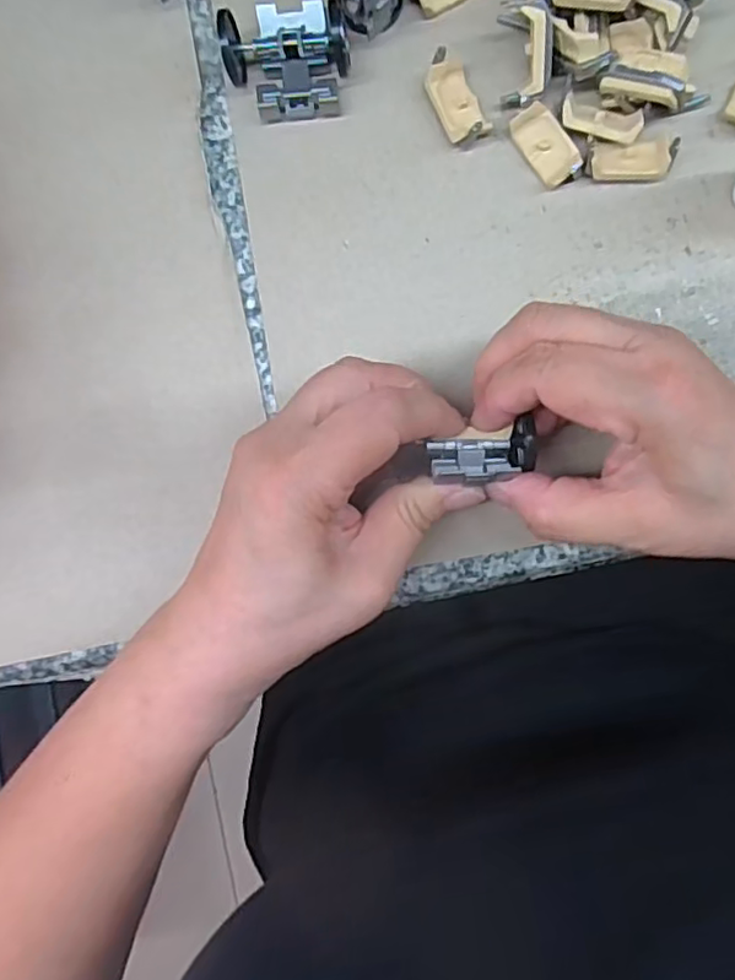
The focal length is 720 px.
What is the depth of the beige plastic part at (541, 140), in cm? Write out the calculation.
Edge pixels: (519, 110), (571, 180)
Actual size ≈ 3.5 cm
Size in pixels = √((571 - 519)² + (180 - 110)²) = 87 px
Depth = focal length × actual size / size in pixels = 720 × 3.5 / 87 = 29.0 cm
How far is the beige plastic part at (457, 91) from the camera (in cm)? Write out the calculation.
Edge pixels: (437, 48), (480, 137)
Actual size ≈ 4.0 cm
Size in pixels = √((480 - 437)² + (137 - 48)²) = 99 px
Depth = focal length × actual size / size in pixels = 720 × 4.0 / 99 = 29.1 cm
